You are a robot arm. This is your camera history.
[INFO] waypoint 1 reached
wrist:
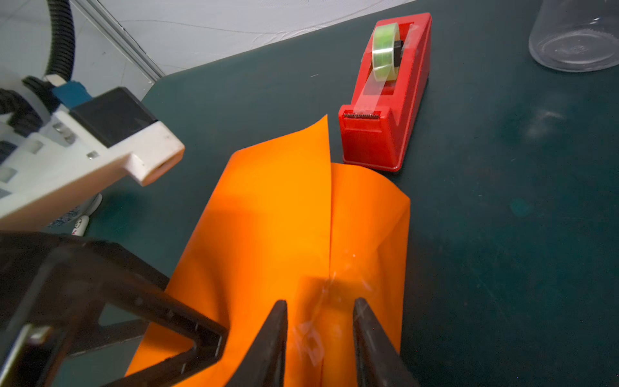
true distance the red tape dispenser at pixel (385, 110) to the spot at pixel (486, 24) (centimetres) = 25
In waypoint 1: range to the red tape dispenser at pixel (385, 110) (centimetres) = 17
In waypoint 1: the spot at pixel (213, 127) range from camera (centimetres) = 39
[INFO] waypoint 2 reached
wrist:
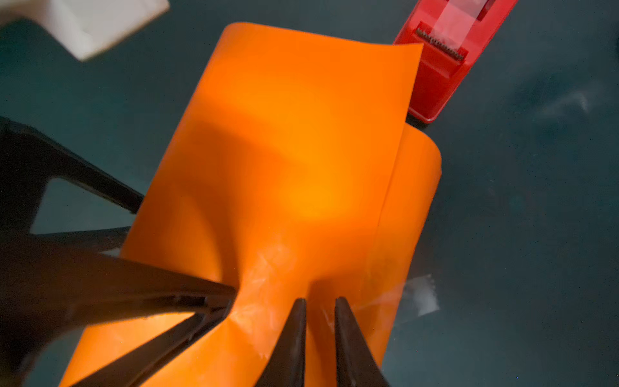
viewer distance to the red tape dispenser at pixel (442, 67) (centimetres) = 13
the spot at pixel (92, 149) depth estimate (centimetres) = 19
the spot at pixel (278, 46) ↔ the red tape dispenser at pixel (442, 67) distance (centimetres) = 10
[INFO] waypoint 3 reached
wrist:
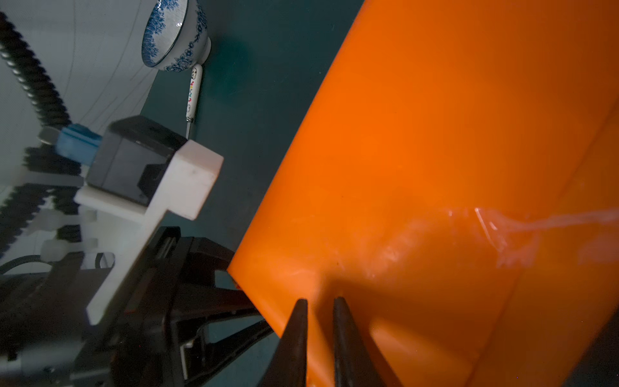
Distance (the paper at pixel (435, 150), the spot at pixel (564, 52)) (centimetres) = 5
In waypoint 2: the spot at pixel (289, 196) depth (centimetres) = 10
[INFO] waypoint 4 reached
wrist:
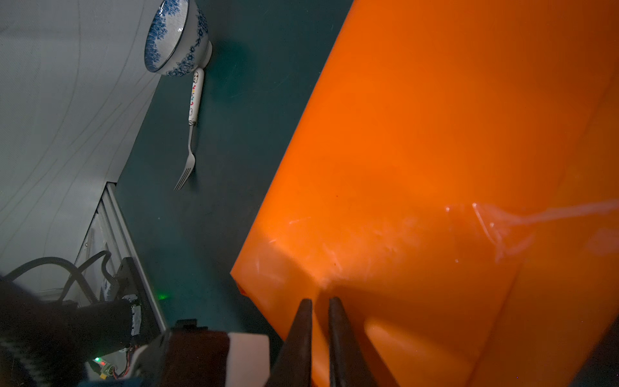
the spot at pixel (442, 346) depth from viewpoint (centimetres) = 8
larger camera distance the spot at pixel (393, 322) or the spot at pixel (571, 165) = spot at pixel (393, 322)
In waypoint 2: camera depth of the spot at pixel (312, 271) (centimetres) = 10
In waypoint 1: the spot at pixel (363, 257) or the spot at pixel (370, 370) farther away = spot at pixel (363, 257)
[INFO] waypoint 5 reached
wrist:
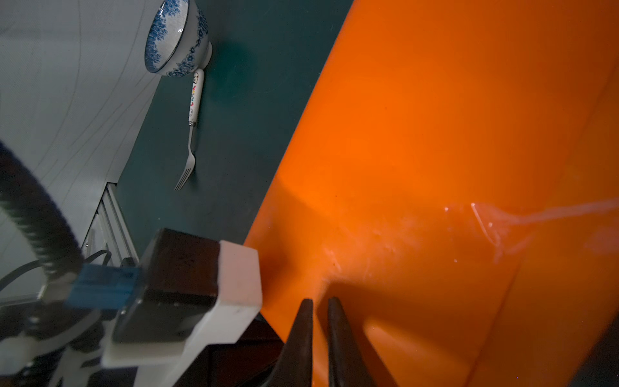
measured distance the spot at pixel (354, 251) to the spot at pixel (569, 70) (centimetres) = 9
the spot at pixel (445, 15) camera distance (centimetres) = 9
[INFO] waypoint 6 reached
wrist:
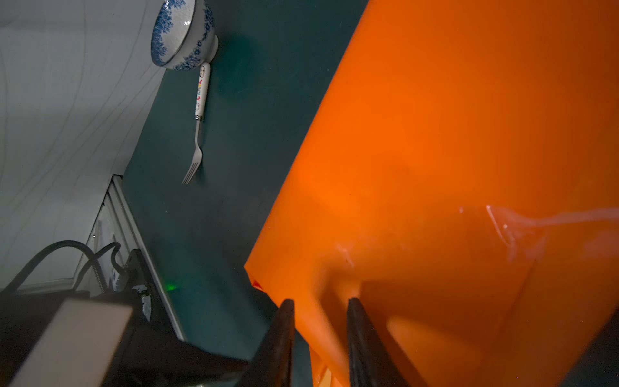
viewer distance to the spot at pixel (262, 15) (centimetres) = 29
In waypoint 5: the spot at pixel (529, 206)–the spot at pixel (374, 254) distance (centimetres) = 5
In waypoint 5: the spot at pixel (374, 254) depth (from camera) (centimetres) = 9
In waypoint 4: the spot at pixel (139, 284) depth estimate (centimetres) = 33
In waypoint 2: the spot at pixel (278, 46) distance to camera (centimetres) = 11
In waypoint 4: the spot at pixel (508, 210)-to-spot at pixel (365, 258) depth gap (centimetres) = 2
